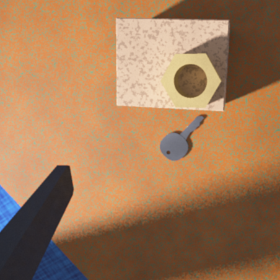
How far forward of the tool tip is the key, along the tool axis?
18.1 cm
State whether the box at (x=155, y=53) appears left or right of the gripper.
left
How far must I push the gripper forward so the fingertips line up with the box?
15.3 cm
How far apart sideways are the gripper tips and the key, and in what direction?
left 0.9 cm
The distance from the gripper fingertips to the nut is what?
12.5 cm
